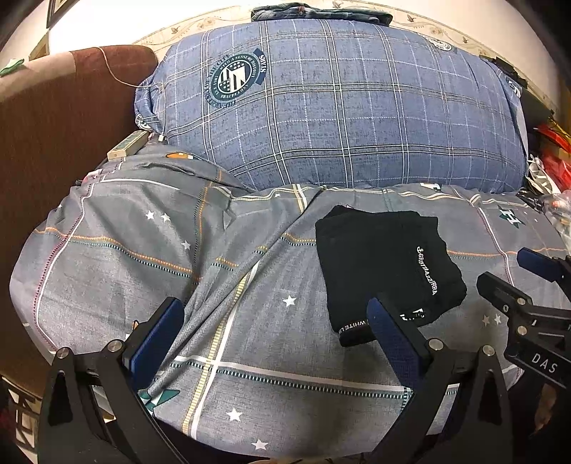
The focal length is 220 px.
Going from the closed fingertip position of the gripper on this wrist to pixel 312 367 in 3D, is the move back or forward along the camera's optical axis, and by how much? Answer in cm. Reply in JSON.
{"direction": "forward", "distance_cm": 7.4}

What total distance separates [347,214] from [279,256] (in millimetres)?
123

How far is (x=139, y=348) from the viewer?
0.209ft

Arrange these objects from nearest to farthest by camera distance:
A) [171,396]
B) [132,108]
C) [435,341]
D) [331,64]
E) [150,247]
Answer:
1. [435,341]
2. [171,396]
3. [150,247]
4. [331,64]
5. [132,108]

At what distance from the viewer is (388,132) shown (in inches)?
16.96

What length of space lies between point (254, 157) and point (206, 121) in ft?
0.488

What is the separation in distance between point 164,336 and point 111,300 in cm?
18.8

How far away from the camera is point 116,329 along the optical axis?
0.183 metres

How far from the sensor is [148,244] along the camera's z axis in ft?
0.934

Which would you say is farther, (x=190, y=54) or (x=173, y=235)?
(x=190, y=54)

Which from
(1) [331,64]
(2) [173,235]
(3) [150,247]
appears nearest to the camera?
(3) [150,247]

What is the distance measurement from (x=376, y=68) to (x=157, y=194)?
556 mm

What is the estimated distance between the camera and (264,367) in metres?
0.211

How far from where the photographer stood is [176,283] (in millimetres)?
278

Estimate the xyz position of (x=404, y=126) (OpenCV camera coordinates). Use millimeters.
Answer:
(314, -260, 419)

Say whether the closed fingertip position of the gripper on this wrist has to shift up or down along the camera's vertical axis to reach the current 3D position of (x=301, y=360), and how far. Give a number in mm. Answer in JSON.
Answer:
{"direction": "down", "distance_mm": 104}

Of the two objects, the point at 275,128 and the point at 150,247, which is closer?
the point at 150,247

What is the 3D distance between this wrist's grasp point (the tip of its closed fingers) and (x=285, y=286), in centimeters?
16.3

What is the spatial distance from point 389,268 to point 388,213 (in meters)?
0.106

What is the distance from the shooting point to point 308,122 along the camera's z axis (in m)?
0.444

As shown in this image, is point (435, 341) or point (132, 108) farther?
point (132, 108)

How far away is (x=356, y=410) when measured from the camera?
160 mm

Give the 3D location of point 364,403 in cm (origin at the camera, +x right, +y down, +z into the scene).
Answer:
(9.3, 17.6, 16.4)

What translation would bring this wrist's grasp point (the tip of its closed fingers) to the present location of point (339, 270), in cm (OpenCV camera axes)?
(7.9, 0.9, 12.5)

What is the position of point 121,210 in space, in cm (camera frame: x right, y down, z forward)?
(-24.8, -3.9, 29.4)

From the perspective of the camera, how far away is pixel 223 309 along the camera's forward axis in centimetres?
25.2

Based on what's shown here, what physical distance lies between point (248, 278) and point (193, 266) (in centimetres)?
9.6
